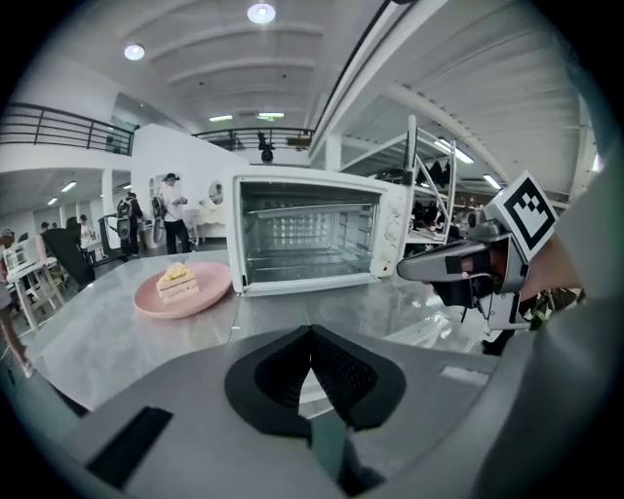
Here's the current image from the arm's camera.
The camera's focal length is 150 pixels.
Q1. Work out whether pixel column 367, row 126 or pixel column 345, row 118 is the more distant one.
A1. pixel column 367, row 126

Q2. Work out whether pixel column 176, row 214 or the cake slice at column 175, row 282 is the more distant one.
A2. pixel column 176, row 214

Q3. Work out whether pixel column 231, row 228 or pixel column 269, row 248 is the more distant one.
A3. pixel column 269, row 248

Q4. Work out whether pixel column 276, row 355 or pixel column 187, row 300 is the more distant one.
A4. pixel column 187, row 300

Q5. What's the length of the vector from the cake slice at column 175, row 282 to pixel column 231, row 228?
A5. 18.2 cm

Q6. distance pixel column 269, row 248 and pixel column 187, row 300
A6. 31.4 cm

